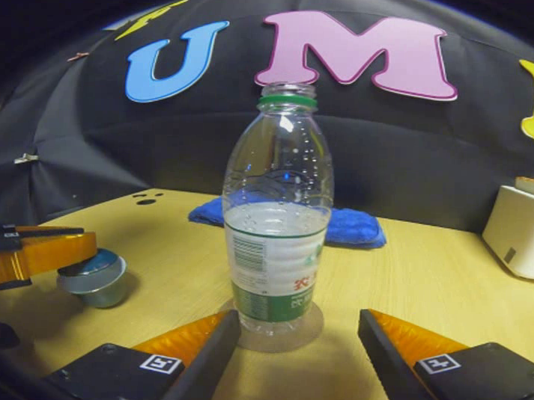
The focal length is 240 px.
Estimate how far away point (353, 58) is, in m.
0.341
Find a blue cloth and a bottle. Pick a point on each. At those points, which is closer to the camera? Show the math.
Blue cloth: at (353, 230), depth ≈ 38.9 cm
Bottle: at (277, 189), depth ≈ 12.6 cm
Comparison: 12.6 < 38.9
Closer: bottle
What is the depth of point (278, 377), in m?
0.151
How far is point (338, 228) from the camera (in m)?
0.397
